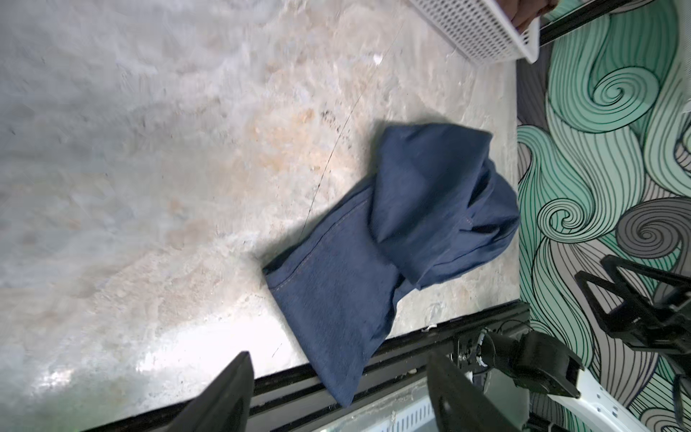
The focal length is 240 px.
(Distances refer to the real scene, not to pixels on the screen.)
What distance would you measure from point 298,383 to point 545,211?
787mm

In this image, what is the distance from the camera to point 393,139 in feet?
1.066

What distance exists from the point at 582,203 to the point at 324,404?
78.2 cm

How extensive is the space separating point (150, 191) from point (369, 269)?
0.836ft

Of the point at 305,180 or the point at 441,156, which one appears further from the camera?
the point at 441,156

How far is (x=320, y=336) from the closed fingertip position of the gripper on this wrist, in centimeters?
18.6

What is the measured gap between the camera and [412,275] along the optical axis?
28.9 centimetres

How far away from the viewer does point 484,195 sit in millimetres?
342

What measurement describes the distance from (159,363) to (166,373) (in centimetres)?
1.1

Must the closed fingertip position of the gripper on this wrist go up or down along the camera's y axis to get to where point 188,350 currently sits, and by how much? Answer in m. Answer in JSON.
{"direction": "down", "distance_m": 0.058}

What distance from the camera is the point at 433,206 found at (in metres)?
0.302

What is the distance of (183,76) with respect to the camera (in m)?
0.217

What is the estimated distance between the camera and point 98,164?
0.183 m

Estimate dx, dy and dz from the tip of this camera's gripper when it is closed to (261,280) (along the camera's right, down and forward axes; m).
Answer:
(-0.083, 0.009, 0.159)

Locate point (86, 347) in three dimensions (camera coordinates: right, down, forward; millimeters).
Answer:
(-187, 88, 177)

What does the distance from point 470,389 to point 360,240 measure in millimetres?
257

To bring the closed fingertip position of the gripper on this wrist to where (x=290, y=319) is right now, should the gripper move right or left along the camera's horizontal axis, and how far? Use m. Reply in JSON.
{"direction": "left", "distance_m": 0.052}

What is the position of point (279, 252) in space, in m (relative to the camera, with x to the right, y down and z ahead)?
(-0.068, 0.033, 0.266)

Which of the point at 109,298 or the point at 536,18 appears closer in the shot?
the point at 109,298

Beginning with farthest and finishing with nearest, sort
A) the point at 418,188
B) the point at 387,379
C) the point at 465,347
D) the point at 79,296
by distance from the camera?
the point at 465,347 > the point at 387,379 > the point at 418,188 > the point at 79,296

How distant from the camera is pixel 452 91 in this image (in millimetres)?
486

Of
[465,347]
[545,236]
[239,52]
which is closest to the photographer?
[239,52]

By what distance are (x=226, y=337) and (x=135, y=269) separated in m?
0.096

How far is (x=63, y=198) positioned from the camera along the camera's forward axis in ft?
0.565

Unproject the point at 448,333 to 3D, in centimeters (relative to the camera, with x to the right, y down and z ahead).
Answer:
(19.9, 19.7, 44.9)

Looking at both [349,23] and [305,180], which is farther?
[349,23]

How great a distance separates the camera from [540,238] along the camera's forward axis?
699 mm
